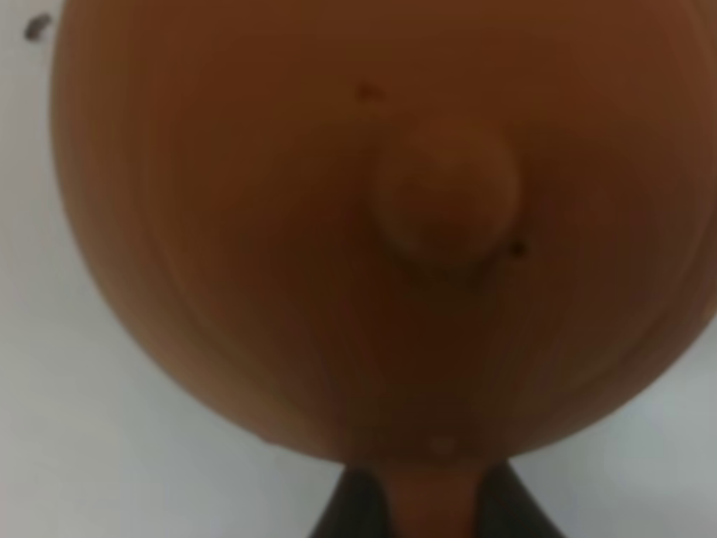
Query: Measure the point at (24, 402) to the point at (34, 239), straight line. Use millimetres. No need to be exact.
Result: about 27 mm
Query: So how far away from us is the point at (27, 68) in this picture? Use millimetres. No need to be exact.
Result: about 133 mm
Query: Measure the straight-line distance from the point at (2, 244) to the point at (27, 68). Use millimetres. No need to be exact.
Result: about 27 mm
Query: Could you estimate how far the point at (34, 239) is from the camera? Use millimetres. No need to be exact.
Result: about 138 mm
